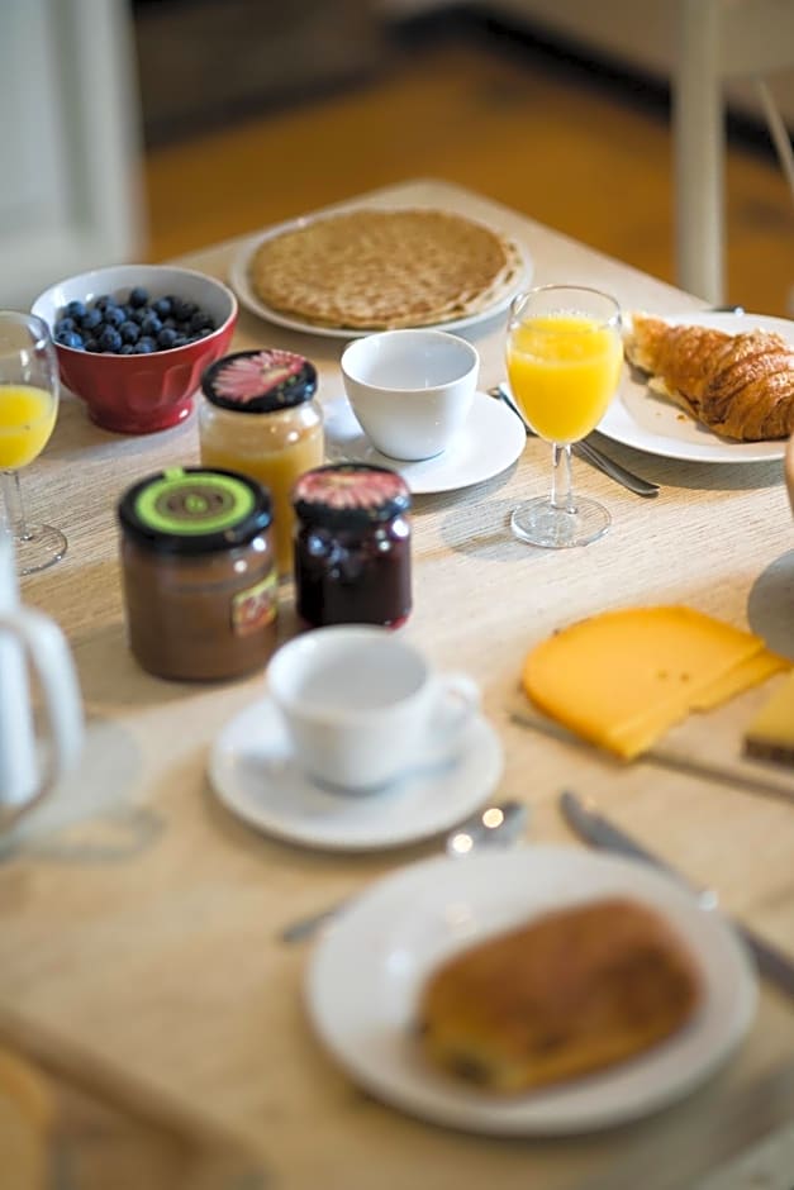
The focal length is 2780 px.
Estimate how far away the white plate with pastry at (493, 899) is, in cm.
137.8
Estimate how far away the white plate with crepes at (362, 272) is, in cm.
198.4
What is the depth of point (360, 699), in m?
1.49
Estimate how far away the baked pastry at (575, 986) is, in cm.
134.8
